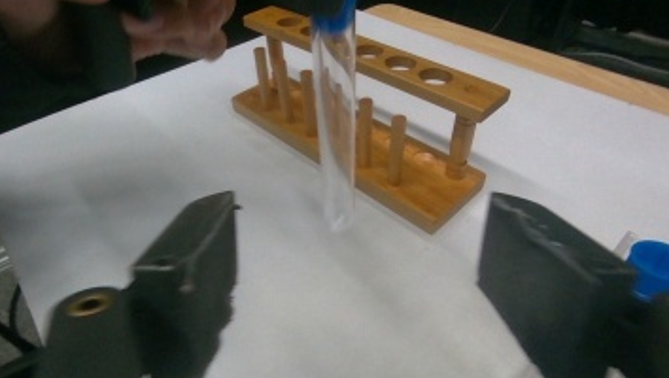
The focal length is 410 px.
Operator: For this image, determine the depth of the wooden tube rack at [411, 176].
A) 67.0 centimeters
B) 143.1 centimeters
C) 31.3 centimeters
D) 14.7 centimeters
Robot: C
Operator: Let me know the depth of the point at [558, 235].
A) 13.4 centimeters
B) 22.9 centimeters
C) 39.0 centimeters
D) 7.9 centimeters
Robot: D
Operator: Figure out whether the point at [23, 216] or the point at [121, 8] is nearer the camera.
A) the point at [121, 8]
B) the point at [23, 216]
Robot: A
Operator: I'd like the distance from the camera to the point at [195, 152].
A) 36.7 centimeters
B) 10.4 centimeters
C) 15.8 centimeters
D) 24.1 centimeters
Robot: A
